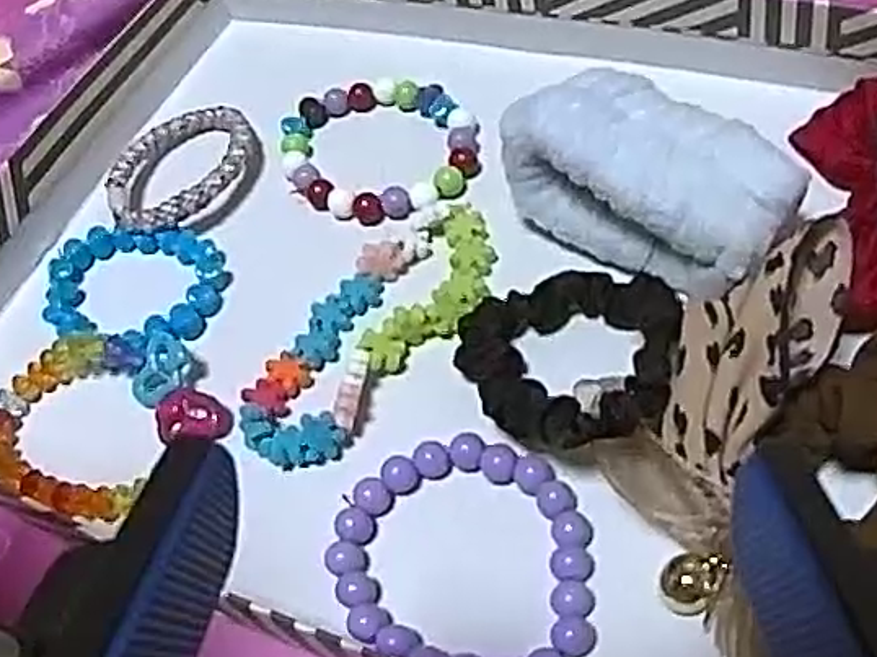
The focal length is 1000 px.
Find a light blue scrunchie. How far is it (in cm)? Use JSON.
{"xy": [649, 176], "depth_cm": 26.2}
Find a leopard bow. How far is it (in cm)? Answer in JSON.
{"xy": [757, 357], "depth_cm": 21.9}
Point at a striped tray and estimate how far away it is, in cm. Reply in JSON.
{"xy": [605, 7], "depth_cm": 33.6}
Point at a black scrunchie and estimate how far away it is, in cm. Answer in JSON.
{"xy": [571, 362], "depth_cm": 27.0}
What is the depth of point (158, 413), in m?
0.275
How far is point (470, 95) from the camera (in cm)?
35.2
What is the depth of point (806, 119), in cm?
31.4
